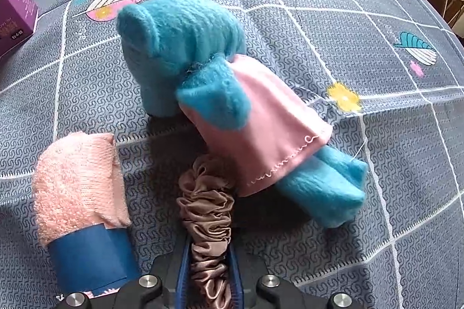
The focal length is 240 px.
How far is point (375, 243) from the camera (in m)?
0.115
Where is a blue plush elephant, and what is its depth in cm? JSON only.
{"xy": [190, 56], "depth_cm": 9.3}
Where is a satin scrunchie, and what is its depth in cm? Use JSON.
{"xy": [208, 231], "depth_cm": 10.0}
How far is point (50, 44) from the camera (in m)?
0.173
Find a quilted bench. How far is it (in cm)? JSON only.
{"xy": [388, 153], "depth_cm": 13.2}
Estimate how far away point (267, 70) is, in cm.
10.2
